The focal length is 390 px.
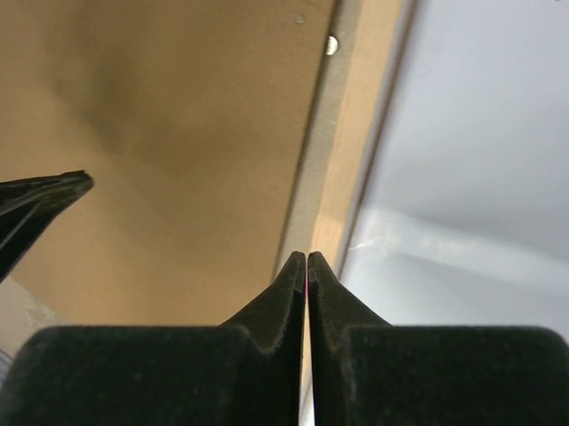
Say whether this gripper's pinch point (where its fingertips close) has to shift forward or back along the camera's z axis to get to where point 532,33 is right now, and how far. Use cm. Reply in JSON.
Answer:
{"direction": "back", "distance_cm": 2.5}

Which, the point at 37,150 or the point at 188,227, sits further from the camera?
the point at 37,150

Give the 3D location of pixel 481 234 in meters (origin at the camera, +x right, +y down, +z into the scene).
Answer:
(0.082, 0.009, 0.154)

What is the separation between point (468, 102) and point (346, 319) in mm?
104

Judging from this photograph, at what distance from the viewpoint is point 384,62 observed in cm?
15.0

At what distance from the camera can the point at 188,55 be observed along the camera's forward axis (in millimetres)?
205

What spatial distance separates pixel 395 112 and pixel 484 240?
0.065 m

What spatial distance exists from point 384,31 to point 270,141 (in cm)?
7.4

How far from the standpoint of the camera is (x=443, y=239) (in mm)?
164

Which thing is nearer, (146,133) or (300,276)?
(300,276)

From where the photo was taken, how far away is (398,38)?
146mm

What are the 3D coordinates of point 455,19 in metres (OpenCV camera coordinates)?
(0.061, -0.070, 0.135)

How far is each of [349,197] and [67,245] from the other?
10.87 inches

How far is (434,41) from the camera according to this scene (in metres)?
0.141

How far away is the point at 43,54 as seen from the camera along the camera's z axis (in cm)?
27.0

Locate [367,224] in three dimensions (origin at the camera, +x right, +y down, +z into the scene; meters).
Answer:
(0.039, 0.006, 0.181)

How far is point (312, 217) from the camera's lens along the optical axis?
0.198 m

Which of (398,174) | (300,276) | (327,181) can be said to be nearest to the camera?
(300,276)

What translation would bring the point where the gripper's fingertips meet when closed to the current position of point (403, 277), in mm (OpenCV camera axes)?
(48, 13, 31)

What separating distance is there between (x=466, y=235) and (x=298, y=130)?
0.293ft

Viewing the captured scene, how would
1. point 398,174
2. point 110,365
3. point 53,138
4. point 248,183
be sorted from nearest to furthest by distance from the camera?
1. point 110,365
2. point 398,174
3. point 248,183
4. point 53,138

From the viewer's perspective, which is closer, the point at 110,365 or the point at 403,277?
the point at 110,365

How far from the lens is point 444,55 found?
0.461ft

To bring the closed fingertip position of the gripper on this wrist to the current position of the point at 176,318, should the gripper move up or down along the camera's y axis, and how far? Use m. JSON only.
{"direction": "down", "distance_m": 0.062}

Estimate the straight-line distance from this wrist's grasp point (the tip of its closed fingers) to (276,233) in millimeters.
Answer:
66

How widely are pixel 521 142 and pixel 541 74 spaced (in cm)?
2.4

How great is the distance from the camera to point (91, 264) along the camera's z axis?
0.335 metres
